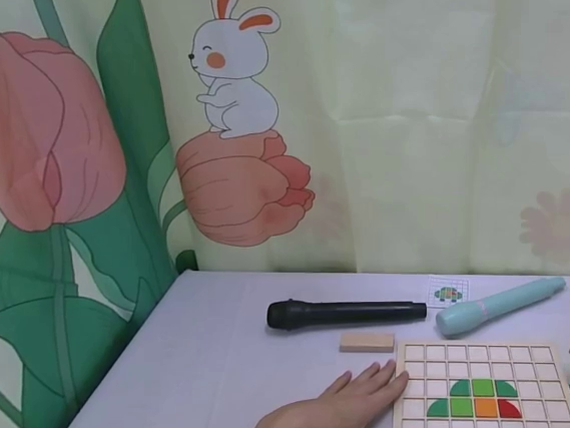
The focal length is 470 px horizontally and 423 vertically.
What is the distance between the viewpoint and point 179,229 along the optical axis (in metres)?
0.90

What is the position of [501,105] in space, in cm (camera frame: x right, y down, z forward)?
(30.1, -16.9, 60.4)

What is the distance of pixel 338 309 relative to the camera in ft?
2.36

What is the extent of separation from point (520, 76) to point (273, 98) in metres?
0.36

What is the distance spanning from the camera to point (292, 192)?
79.9 cm

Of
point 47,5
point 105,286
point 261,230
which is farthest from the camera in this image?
point 261,230

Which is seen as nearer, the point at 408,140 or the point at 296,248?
the point at 408,140

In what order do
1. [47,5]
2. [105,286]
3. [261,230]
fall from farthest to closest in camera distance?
[261,230] > [105,286] > [47,5]

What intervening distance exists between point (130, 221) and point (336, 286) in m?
0.33

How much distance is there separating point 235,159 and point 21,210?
26.9cm

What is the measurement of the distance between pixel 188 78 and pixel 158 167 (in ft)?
0.67

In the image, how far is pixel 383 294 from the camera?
0.75 meters

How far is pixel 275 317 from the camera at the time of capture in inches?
29.03

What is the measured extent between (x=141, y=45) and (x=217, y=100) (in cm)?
13.8

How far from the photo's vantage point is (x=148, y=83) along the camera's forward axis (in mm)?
759

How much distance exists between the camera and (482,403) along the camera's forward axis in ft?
1.84

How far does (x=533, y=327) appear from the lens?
2.095ft

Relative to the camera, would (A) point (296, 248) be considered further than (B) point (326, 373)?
Yes

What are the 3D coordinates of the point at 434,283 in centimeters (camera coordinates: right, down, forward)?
(25.0, 13.3, 77.2)

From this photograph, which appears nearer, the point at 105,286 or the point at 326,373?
the point at 326,373

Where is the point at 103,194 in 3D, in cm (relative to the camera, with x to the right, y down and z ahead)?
(-24.0, -3.4, 73.5)

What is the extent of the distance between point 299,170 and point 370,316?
277mm

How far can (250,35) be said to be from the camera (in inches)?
25.70
